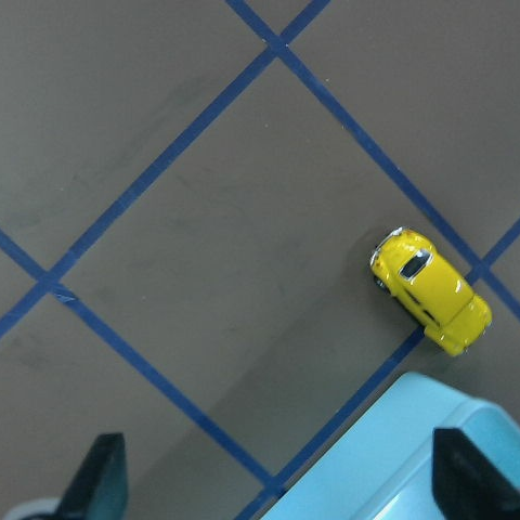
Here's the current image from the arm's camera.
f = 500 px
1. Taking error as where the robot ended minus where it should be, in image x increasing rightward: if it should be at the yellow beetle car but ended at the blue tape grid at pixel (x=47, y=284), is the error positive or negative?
negative
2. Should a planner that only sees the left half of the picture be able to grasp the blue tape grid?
yes
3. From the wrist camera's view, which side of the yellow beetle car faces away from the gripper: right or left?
right
